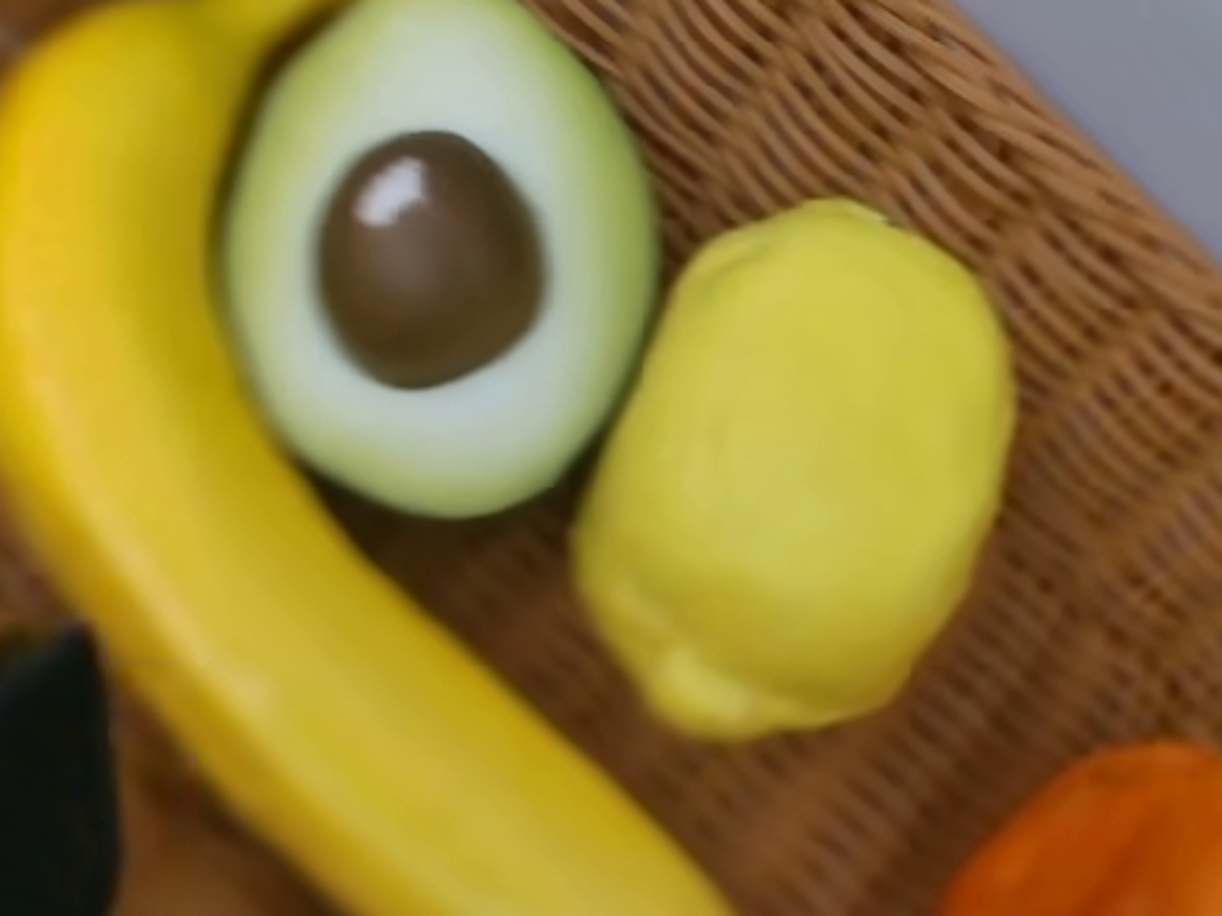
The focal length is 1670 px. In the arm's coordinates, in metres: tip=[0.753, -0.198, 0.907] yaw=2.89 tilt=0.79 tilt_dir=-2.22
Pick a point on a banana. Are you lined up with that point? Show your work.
Banana: pixel (332, 711)
Where the gripper would land, going straight down: (441, 772)
Error right in the picture: about -0.014 m
Error up in the picture: about 0.008 m
Picture right, in the arm's axes = (cos(yaw), sin(yaw)) = (cos(2.89), sin(2.89)) = (-0.969, 0.249)
Picture up, in the arm's axes = (-sin(yaw), cos(yaw)) = (-0.249, -0.969)
Move = error right * picture right + error up * picture up = -0.014 * (-0.969, 0.249) + 0.008 * (-0.249, -0.969) = (0.012, -0.011) m
Target = tip + move = (0.753, -0.198) + (0.012, -0.011) = (0.765, -0.209) m
Distance to move = sqrt(0.012^2 + (-0.011)^2) = 0.016 m
Lined up (within 0.02 m)? 0.016 < 0.02, so yes
